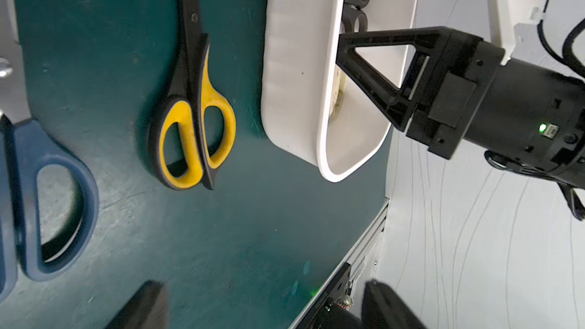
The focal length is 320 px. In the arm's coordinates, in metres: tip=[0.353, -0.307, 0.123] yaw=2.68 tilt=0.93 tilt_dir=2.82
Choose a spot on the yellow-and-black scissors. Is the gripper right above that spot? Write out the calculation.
Yellow-and-black scissors: at (192, 93)
Spot straight below the gripper: (94, 184)
Error right in the picture ~ 0.061 m
Error up in the picture ~ 0.027 m
Picture right, in the arm's axes = (cos(yaw), sin(yaw)) = (cos(2.68), sin(2.68)) = (-0.895, 0.445)
Picture up, in the arm's axes = (-sin(yaw), cos(yaw)) = (-0.445, -0.895)
Move = error right * picture right + error up * picture up = 0.061 * (-0.895, 0.445) + 0.027 * (-0.445, -0.895) = (-0.067, 0.003) m
Goal = tip + move = (0.353, -0.307) + (-0.067, 0.003) = (0.286, -0.304) m
Length of the move = sqrt((-0.067)**2 + 0.003**2) = 0.067 m
Lined up (within 0.02 m)? 0.067 >= 0.02, so no
